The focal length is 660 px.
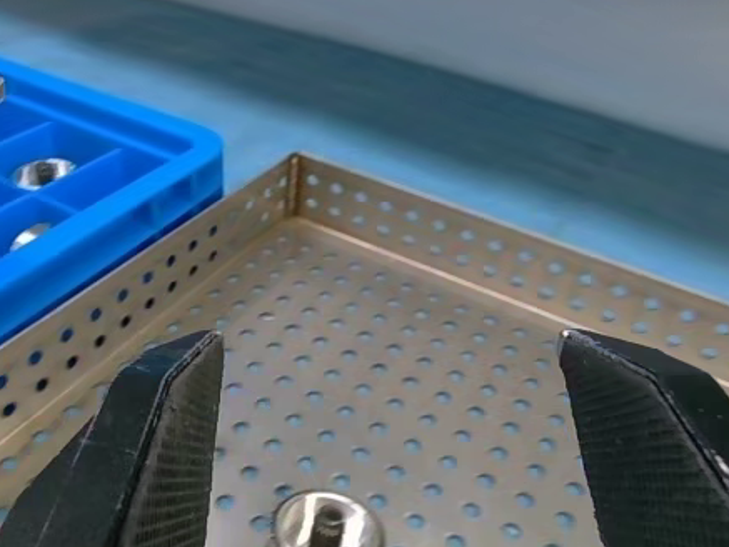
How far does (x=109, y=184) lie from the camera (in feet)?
1.099

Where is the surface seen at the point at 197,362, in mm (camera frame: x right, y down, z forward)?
(-22, 12, 87)

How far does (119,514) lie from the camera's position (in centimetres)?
5.9

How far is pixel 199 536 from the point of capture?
0.083 meters

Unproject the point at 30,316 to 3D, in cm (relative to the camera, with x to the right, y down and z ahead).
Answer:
(-12.3, 1.6, 23.3)

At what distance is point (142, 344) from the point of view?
0.919ft

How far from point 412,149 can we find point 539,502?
269 mm

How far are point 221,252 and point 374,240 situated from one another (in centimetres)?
8.4

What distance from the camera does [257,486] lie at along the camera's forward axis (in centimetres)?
22.9

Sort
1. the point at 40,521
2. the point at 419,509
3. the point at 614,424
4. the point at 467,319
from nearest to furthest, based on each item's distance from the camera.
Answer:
the point at 40,521
the point at 614,424
the point at 419,509
the point at 467,319

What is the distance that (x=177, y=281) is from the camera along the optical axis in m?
0.297

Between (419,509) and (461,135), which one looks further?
(461,135)

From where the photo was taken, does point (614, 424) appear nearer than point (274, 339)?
Yes

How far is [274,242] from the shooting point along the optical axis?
352mm

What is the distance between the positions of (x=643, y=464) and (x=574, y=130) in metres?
0.447

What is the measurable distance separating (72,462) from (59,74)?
0.519 m

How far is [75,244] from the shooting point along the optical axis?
24.3 centimetres

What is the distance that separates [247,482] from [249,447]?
16mm

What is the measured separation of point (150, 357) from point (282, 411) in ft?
0.593

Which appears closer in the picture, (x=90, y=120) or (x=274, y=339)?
(x=274, y=339)

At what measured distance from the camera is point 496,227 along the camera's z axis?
12.63 inches

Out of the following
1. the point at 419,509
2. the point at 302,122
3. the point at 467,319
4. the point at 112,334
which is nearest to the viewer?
the point at 419,509

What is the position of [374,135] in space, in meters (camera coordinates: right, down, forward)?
(0.006, -0.095, 0.459)
